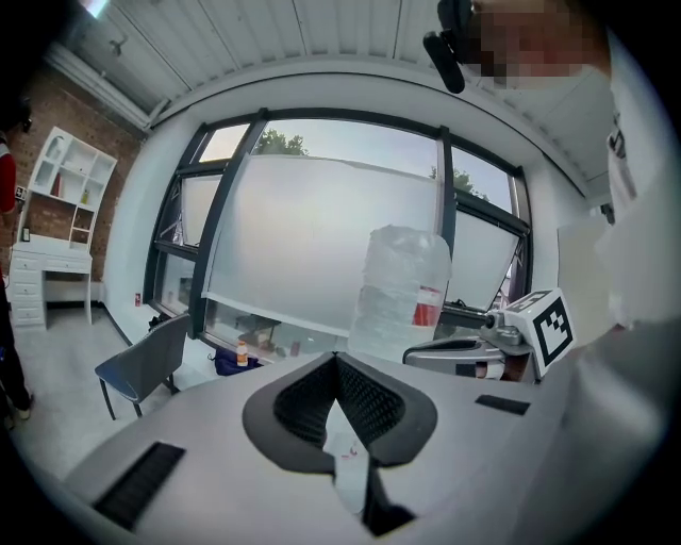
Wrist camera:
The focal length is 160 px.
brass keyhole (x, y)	Not in view.
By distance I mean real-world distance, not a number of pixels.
direct distance the spot at 310,157–the spot at 408,241	115.7 cm.
3D distance between the spot at 442,234 and the bottle near 403,294	78.9 cm.
camera-to-spot at 288,302 distance	106.0 cm.
